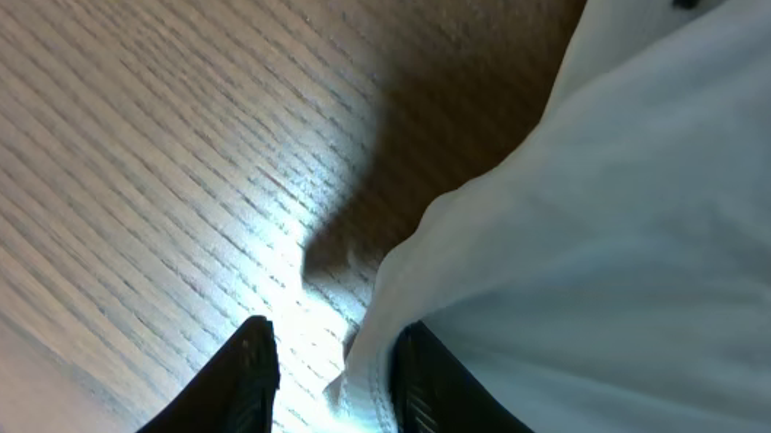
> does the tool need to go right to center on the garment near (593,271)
yes
